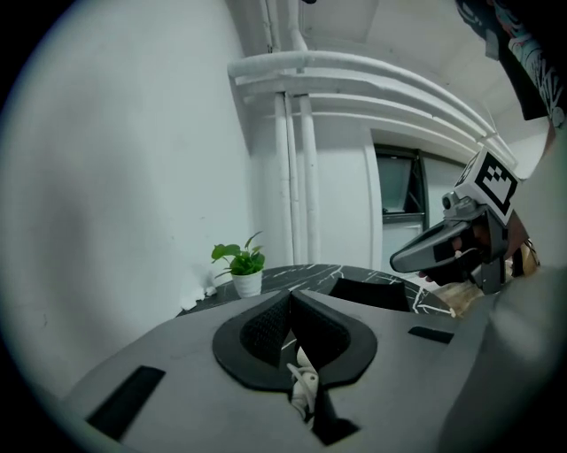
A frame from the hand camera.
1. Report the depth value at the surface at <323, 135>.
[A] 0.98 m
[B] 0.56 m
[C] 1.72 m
[A] 0.98 m
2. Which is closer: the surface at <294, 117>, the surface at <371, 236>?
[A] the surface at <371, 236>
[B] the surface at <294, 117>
[B] the surface at <294, 117>
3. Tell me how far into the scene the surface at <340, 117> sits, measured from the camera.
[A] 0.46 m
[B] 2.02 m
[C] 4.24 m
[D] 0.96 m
[D] 0.96 m
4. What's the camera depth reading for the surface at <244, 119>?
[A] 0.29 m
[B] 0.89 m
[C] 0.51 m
[B] 0.89 m
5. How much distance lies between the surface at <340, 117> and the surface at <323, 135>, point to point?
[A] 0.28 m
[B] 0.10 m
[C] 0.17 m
[A] 0.28 m
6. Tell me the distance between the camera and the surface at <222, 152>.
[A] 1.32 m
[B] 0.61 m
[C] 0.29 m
[B] 0.61 m
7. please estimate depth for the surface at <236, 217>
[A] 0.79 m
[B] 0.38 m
[A] 0.79 m
